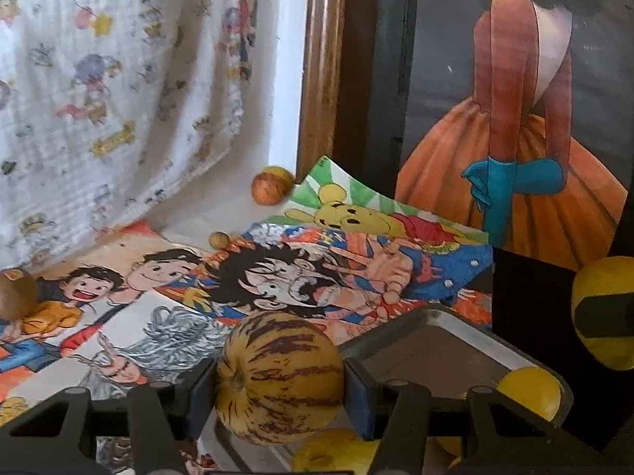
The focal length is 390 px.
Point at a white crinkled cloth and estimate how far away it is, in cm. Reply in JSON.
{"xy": [49, 69], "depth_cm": 31.7}
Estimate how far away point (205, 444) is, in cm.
25.0
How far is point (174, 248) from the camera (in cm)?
54.8
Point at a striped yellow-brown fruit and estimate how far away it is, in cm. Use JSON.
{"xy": [279, 390], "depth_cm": 12.0}
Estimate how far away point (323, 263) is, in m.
0.534
